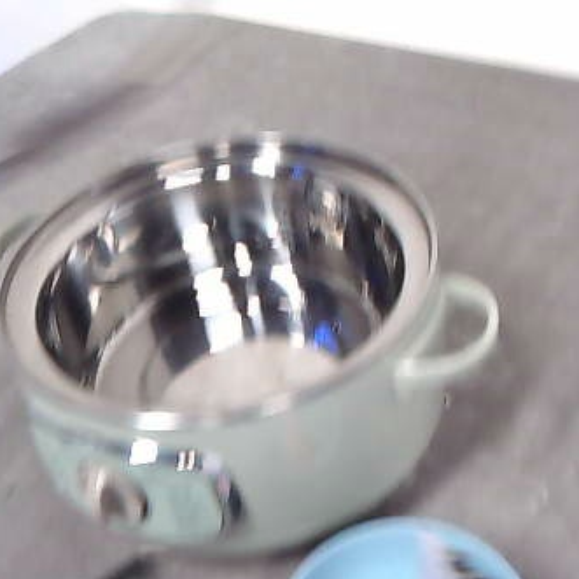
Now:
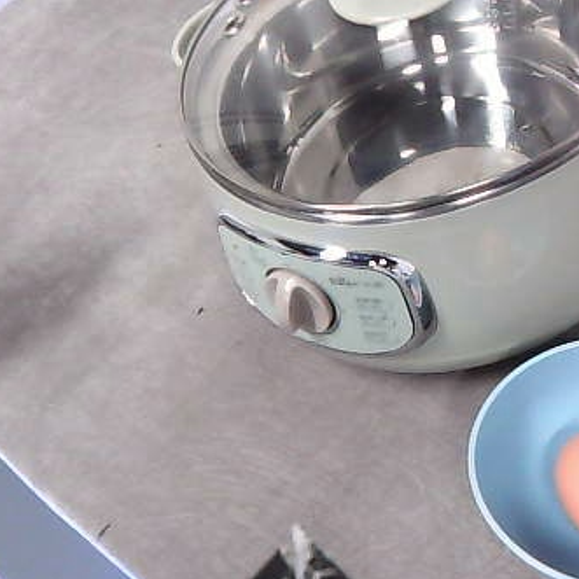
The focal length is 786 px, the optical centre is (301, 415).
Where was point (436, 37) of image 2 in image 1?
[237, 249]
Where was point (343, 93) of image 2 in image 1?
[153, 292]
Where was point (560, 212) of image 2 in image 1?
[348, 415]
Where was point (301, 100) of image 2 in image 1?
[112, 296]
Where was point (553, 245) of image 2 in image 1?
[344, 443]
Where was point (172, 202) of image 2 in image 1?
out of view
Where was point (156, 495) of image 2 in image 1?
out of view
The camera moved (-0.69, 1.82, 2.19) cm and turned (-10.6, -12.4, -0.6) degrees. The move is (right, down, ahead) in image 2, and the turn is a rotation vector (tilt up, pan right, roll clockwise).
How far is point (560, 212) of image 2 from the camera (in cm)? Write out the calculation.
In image 1: (348, 415)
Lens distortion: small
Without the rotation = (348, 415) rotated by (10.6, 12.4, 0.6) degrees = (527, 266)
Parallax in y = 266 - 212 = 54 px
Pixels from centre = 266 - 415 = -149 px
Depth = (focal length * move down - pixels from centre * move ahead) / parallax = (786 * 1.82 - (-149) * 2.19) / 54 = (1430.52 - (-326.31)) / 54 = 1756.83 / 54 = 32.5 cm
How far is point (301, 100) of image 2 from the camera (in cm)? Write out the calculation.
In image 1: (112, 296)
Lens distortion: small
Without the rotation = (112, 296) rotated by (10.6, 12.4, 0.6) degrees = (284, 145)
Parallax in y = 145 - 100 = 45 px
Pixels from centre = 145 - 415 = -270 px
Depth = (focal length * move down - pixels from centre * move ahead) / parallax = (786 * 1.82 - (-270) * 2.19) / 45 = (1430.52 - (-591.3)) / 45 = 2021.82 / 45 = 44.9 cm
